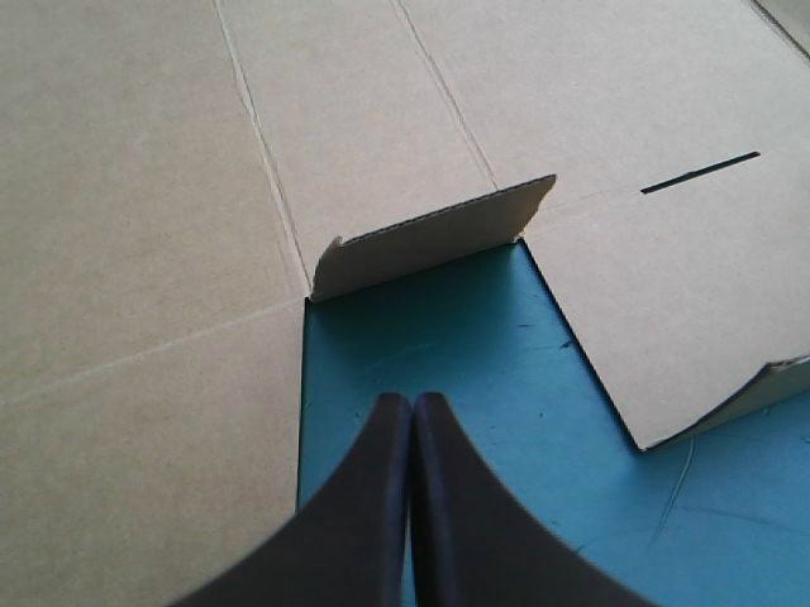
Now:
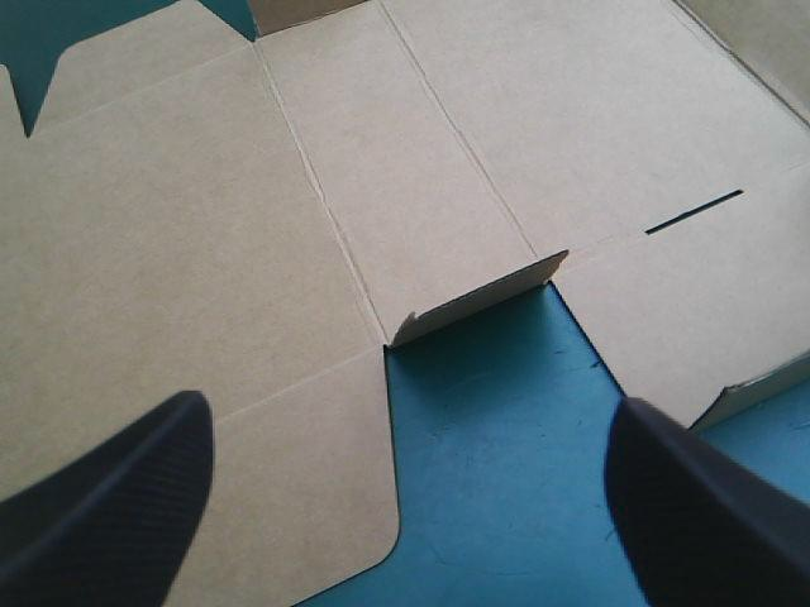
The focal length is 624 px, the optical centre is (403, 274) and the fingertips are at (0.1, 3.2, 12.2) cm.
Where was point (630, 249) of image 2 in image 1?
[621, 209]
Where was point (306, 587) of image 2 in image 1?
[159, 603]
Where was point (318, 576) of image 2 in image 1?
[178, 589]
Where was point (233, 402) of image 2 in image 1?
[100, 354]
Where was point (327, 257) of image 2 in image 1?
[249, 185]
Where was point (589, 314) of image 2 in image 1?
[565, 282]
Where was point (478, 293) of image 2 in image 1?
[428, 220]
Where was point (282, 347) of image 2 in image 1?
[175, 289]
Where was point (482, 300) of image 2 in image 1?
[435, 244]
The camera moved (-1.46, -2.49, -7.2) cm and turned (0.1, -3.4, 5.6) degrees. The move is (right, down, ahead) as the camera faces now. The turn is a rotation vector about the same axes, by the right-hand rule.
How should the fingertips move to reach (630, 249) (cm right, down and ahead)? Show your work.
Match in image 1: (621, 209)
Lens distortion: small
Without the rotation = (621, 209) rotated by (-0.1, 3.4, -5.6) degrees = (656, 185)
Shift in y = 185 - 249 = -64 px
Pixels from centre = 185 - 274 = -89 px
Depth = (focal length * move down - pixels from centre * move ahead) / shift = (624 * (-2.49) - (-89) * (-7.2)) / (-64) = (-1553.76 - 640.8) / (-64) = -2194.56 / (-64) = 34.3 cm
Right of the camera = (x - centre x) * depth / focal length = (630 - 403) * 34.3 / 624 = 12.5 cm
Down from the camera = (y - centre y) * depth / focal length = (249 - 274) * 34.3 / 624 = -1.4 cm
From the fingertips = (right, down, depth) - fingertips = (12.5, -1.4, 34.3) - (0.1, 3.2, 12.2) = (12.4, -4.6, 22.1) cm
Would the fingertips close on that exact spot? no
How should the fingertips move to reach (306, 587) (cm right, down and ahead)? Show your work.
Match in image 1: (159, 603)
Lens distortion: small
Without the rotation = (159, 603) rotated by (-0.1, 3.4, -5.6) degrees = (233, 618)
Shift in x = 233 - 306 = -73 px
Pixels from centre = 233 - 403 = -170 px
Depth = (focal length * move right - pixels from centre * move ahead) / shift = (624 * (-1.46) - (-170) * (-7.2)) / (-73) = (-911.04 - 1224) / (-73) = -2135.04 / (-73) = 29.2 cm
Right of the camera: about -4.5 cm
Down from the camera: about 14.5 cm
From the fingertips = (right, down, depth) - fingertips = (-4.5, 14.5, 29.2) - (0.1, 3.2, 12.2) = (-4.6, 11.3, 17.0) cm
Would the fingertips close on that exact spot? no
